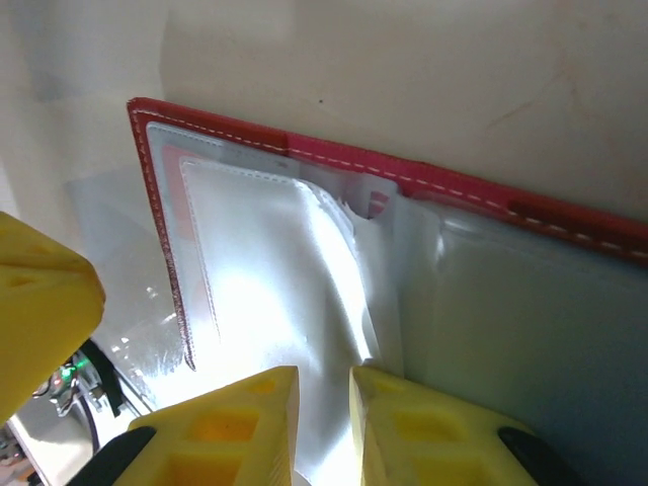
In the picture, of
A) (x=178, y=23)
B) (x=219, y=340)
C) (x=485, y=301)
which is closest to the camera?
(x=485, y=301)

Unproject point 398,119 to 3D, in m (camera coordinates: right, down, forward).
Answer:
(0.012, -0.019, 0.062)

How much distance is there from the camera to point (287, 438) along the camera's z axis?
73mm

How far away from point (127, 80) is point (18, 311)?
6.9 cm

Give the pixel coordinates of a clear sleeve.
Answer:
[264,285]

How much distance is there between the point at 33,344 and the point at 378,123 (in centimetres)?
9.0

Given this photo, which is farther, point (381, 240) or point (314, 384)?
point (314, 384)

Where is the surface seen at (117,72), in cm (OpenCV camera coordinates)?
(-6.0, -5.0, 11.6)

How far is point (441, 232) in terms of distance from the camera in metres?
0.061

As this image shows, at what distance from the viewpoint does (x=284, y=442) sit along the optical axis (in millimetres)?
68

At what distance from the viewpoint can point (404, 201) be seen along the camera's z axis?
6.4cm

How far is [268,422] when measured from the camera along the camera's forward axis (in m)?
0.065

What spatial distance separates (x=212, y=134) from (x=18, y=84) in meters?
0.153

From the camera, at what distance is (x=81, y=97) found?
0.459ft

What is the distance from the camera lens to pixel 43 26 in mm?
139

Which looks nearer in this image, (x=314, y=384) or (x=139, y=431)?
(x=139, y=431)

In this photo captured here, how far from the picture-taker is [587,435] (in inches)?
2.37

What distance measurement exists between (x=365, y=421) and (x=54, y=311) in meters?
0.076
